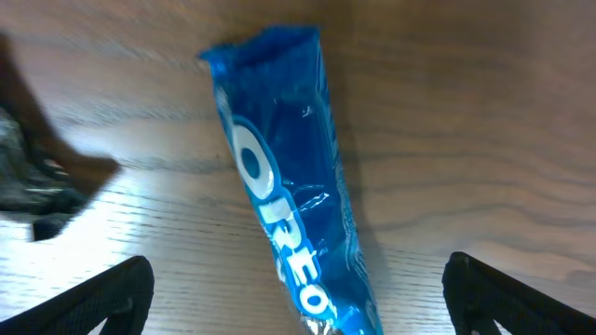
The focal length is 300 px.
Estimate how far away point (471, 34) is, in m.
0.152
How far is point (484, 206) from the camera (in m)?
0.185
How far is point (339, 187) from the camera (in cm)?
12.3
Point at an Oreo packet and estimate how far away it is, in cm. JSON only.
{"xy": [267, 70], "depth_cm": 10.0}
